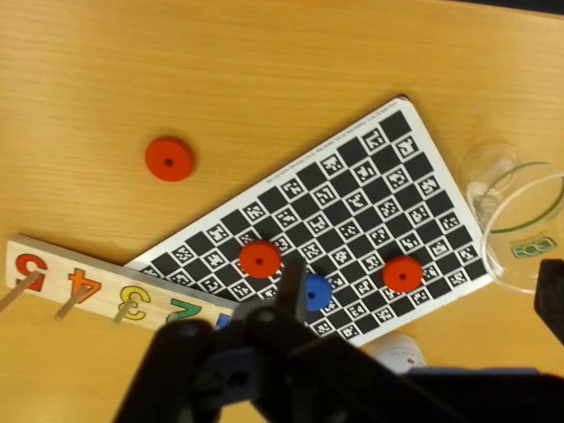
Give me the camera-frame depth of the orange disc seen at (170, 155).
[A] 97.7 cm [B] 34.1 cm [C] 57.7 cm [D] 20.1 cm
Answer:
[B]
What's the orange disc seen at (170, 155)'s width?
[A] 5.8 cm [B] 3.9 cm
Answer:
[B]
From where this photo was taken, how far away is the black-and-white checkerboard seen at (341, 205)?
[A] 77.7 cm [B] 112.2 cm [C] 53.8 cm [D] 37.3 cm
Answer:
[D]
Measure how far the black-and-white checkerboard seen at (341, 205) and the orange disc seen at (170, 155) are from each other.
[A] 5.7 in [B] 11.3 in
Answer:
[A]
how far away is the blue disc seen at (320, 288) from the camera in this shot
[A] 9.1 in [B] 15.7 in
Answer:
[B]
